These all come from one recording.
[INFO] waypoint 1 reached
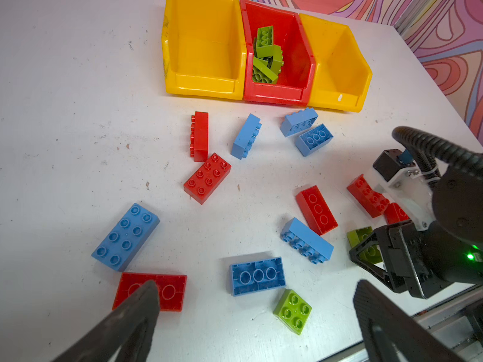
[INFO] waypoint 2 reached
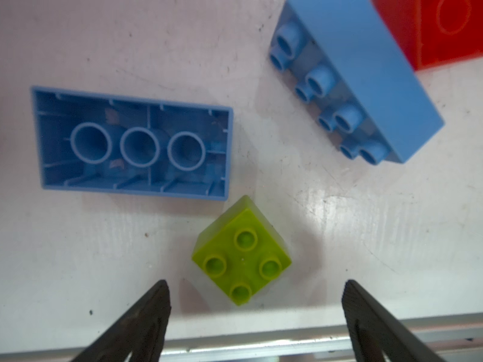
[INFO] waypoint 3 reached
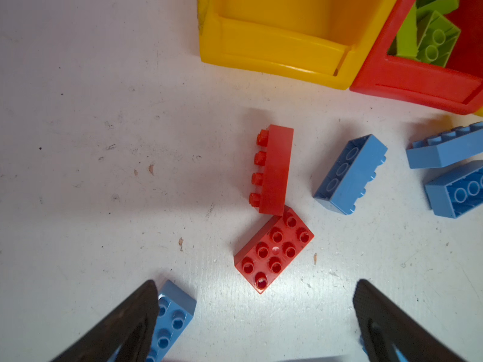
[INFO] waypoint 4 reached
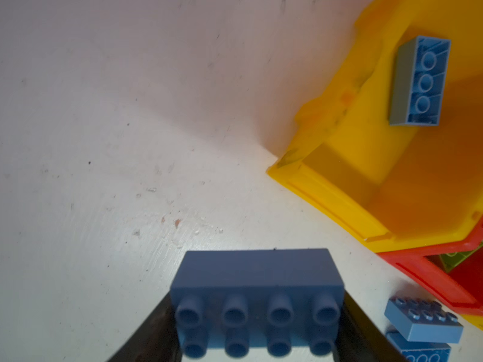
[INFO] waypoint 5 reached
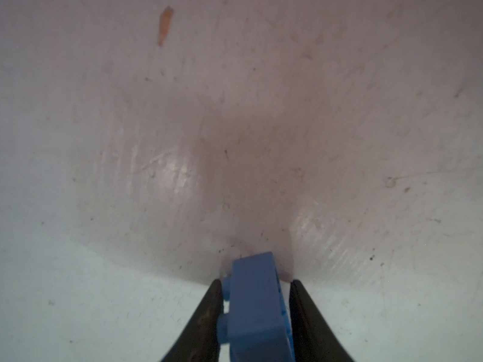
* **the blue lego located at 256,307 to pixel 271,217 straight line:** 3.2 centimeters
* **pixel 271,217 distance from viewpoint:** 8.6 centimeters
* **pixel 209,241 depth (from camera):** 9.2 centimeters
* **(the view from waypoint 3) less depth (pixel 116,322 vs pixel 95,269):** pixel 116,322
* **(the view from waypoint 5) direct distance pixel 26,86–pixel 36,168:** 2.6 centimeters
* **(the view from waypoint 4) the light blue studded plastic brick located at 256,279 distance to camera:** 7.3 centimeters
